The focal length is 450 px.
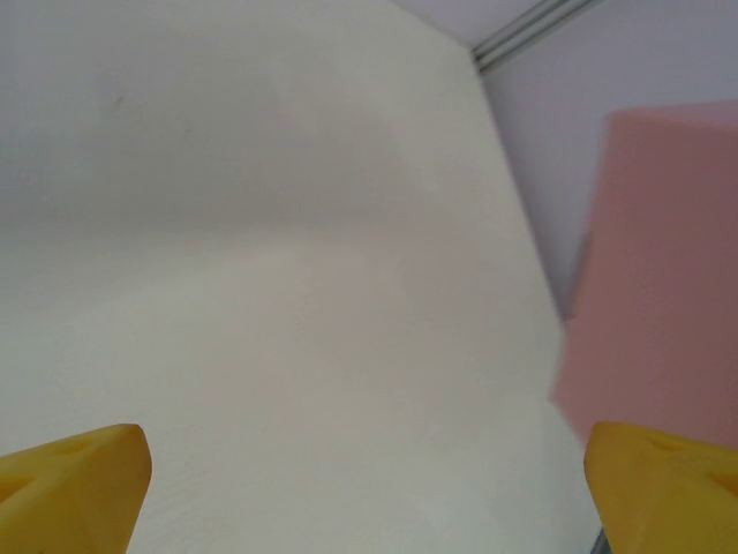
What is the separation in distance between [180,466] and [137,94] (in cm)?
21.0

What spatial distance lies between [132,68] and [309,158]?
0.445 ft

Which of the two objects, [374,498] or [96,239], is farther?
[374,498]

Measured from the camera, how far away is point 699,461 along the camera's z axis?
0.235ft

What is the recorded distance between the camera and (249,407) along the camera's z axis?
25.9 cm

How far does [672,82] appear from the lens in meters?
0.562

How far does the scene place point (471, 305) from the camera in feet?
1.568

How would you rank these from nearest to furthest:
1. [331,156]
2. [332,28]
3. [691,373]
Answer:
1. [691,373]
2. [331,156]
3. [332,28]

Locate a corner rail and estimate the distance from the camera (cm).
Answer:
(519, 28), 66.2 cm

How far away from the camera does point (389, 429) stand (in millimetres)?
335

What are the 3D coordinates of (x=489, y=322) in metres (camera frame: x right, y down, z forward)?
(0.137, 0.050, 0.496)

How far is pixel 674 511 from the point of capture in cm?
6.9

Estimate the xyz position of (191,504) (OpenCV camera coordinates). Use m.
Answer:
(-0.085, 0.112, 0.221)

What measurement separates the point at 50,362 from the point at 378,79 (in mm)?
401

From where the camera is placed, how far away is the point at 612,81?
0.605 metres

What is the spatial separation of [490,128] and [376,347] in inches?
18.11

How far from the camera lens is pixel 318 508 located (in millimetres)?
272

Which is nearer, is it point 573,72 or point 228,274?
point 228,274

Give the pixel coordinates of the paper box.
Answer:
(657, 266)
